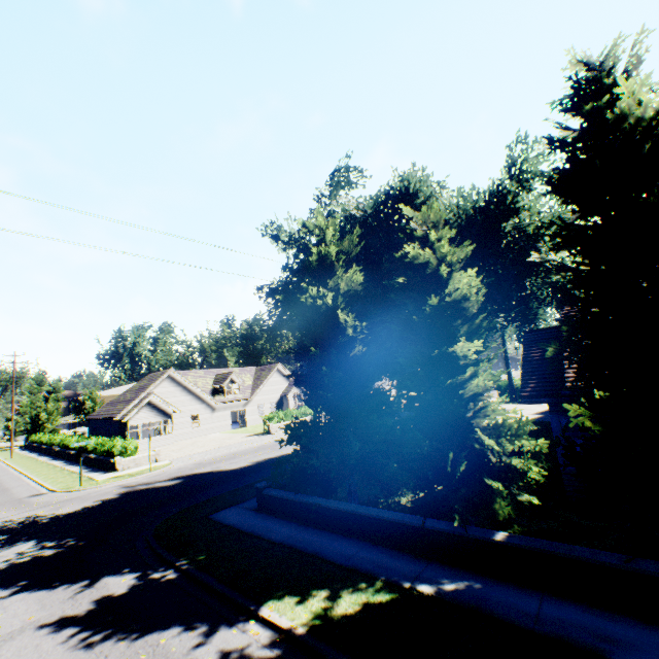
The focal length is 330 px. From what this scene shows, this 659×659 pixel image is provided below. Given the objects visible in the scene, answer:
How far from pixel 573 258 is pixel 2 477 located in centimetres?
3868

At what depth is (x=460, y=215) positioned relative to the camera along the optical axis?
12.6 meters

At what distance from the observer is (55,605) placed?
304 inches

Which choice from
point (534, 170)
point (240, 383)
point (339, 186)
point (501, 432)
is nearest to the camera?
point (501, 432)

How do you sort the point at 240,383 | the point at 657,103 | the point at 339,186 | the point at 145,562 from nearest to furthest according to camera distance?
the point at 657,103 → the point at 145,562 → the point at 339,186 → the point at 240,383

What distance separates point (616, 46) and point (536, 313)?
11855mm

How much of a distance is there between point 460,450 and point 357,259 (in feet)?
29.3

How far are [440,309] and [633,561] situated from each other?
19.2ft

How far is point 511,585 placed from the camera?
642 cm

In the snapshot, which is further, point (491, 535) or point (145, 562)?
point (145, 562)

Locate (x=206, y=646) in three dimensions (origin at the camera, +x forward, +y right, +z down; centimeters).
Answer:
(594, -222, 571)

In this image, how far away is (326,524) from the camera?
9922mm

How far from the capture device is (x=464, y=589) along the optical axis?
21.2 ft

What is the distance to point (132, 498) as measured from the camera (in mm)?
15648

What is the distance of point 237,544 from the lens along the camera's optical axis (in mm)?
9516

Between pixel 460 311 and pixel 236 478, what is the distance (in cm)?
1437

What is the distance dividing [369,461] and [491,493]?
150 inches

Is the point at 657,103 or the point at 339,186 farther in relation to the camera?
the point at 339,186

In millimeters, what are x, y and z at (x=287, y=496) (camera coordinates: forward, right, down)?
(11055, -1399, 5614)

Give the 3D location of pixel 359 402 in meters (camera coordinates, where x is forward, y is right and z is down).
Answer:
(11.45, 1.06, 2.52)

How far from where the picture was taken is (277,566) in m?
8.06

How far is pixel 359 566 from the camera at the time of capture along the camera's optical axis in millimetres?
7660
